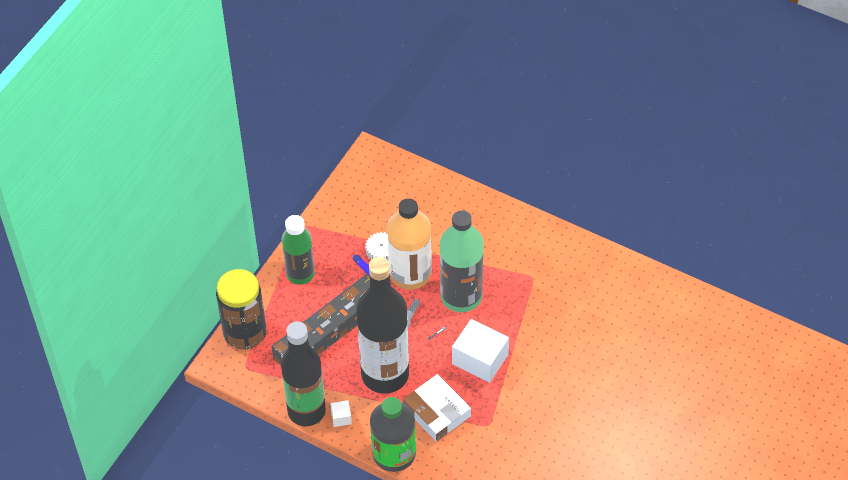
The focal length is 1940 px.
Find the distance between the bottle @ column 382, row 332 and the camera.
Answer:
It's about 2.89 m away.
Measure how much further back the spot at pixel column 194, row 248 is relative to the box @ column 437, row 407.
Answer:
By about 0.62 m.
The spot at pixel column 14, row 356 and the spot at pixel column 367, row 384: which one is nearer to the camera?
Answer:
The spot at pixel column 367, row 384.
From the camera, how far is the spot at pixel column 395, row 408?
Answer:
Roughly 2.86 m from the viewpoint.
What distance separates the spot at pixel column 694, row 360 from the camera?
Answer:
Somewhere near 3.07 m.
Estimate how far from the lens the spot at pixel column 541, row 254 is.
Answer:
3.19 m.
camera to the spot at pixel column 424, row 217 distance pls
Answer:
About 3.06 m.
